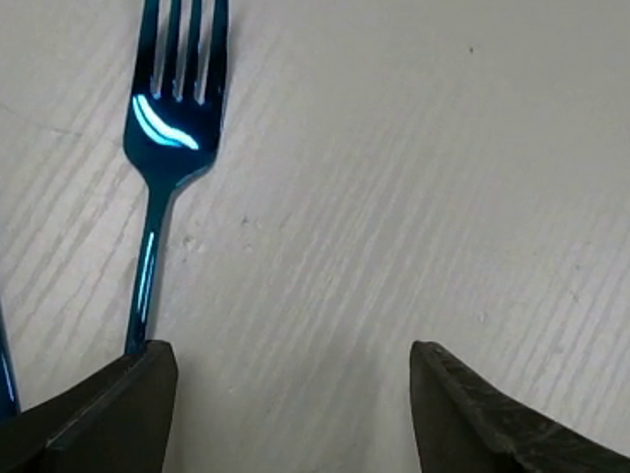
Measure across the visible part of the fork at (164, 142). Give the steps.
True size ~ 2.2 cm
Edge pixels: (125, 138), (217, 149)
Apparent size = sqrt((217 - 125)**2 + (149 - 138)**2) = 93 px
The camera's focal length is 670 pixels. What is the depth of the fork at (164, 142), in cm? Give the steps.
Depth = focal length * true size / apparent size = 670 * 2.2 / 93 = 15.8 cm
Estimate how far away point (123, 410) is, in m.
0.111
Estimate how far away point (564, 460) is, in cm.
8.0
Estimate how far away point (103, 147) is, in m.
0.162
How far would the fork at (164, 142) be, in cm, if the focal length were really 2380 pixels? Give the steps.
Depth = focal length * true size / apparent size = 2380 * 2.2 / 93 = 56.3 cm
